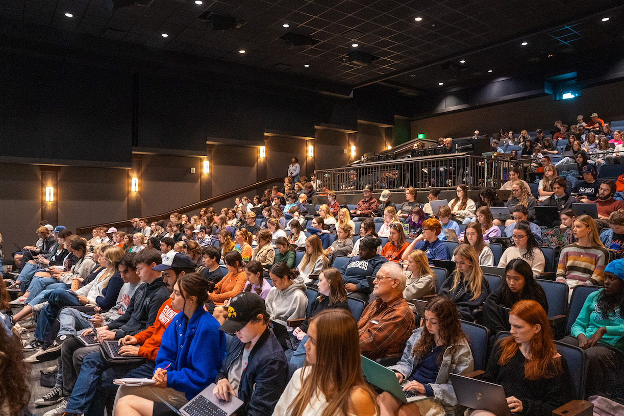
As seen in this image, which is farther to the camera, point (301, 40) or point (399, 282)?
point (301, 40)

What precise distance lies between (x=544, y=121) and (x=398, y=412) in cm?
1409

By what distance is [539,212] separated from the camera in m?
4.86

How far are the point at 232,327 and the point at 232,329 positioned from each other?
0.01 meters

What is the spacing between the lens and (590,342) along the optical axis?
2.51 metres

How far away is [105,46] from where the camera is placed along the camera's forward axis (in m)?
9.86

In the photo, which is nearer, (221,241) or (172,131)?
(221,241)

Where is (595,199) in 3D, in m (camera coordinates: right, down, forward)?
(3.92, -0.12, 5.66)

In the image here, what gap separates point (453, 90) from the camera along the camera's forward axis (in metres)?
15.0

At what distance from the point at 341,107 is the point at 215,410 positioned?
533 inches

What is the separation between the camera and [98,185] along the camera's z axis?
37.7 ft

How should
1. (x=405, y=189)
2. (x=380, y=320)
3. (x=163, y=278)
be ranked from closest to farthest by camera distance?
(x=380, y=320) → (x=163, y=278) → (x=405, y=189)

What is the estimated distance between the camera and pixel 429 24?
9.20 meters

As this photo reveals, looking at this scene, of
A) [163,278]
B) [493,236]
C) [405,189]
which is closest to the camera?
[163,278]

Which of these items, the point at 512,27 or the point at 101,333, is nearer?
the point at 101,333

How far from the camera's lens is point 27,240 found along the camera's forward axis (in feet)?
34.7

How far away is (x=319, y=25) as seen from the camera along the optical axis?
30.4 ft

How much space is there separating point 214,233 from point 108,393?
636 centimetres

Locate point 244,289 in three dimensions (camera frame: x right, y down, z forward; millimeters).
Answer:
(-670, 807, 4103)

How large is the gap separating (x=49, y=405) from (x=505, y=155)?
8.84m

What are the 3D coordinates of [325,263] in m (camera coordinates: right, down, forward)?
(0.15, 0.59, 4.39)

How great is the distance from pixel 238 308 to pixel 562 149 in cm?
1097

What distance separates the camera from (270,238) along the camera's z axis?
5256 mm
